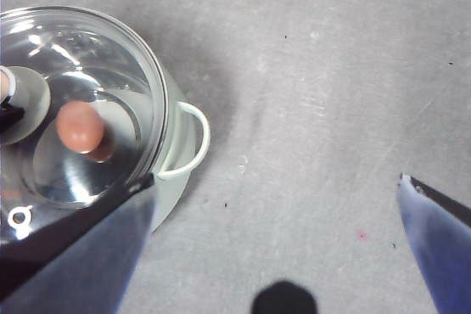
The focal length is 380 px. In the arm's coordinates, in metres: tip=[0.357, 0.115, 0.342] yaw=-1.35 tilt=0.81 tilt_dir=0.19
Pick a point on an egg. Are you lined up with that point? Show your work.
Egg: pixel (80, 125)
Spot straight below the gripper: (265, 254)
Offset right in the image: about -0.189 m
Offset up in the image: about 0.112 m
Image right, in the arm's axes = (cos(yaw), sin(yaw)) = (cos(-1.35), sin(-1.35)) = (0.219, -0.976)
Image up, in the arm's axes = (-sin(yaw), cos(yaw)) = (0.976, 0.219)
Move = offset right * image right + offset up * image up = -0.189 * (0.219, -0.976) + 0.112 * (0.976, 0.219) = (0.068, 0.209) m
Goal = tip + move = (0.357, 0.115) + (0.068, 0.209) = (0.425, 0.324) m
Distance to move = sqrt(0.068^2 + 0.209^2) = 0.220 m
Lined up (within 0.02 m)? 0.220 >= 0.02, so no
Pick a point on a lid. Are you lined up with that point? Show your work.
Lid: pixel (87, 95)
Spot straight below the gripper: (265, 254)
Offset right in the image: about -0.209 m
Offset up in the image: about 0.165 m
Image right, in the arm's axes = (cos(yaw), sin(yaw)) = (cos(-1.35), sin(-1.35)) = (0.219, -0.976)
Image up, in the arm's axes = (-sin(yaw), cos(yaw)) = (0.976, 0.219)
Move = offset right * image right + offset up * image up = -0.209 * (0.219, -0.976) + 0.165 * (0.976, 0.219) = (0.115, 0.240) m
Goal = tip + move = (0.357, 0.115) + (0.115, 0.240) = (0.472, 0.355) m
Distance to move = sqrt(0.115^2 + 0.240^2) = 0.266 m
Lined up (within 0.02 m)? 0.266 >= 0.02, so no
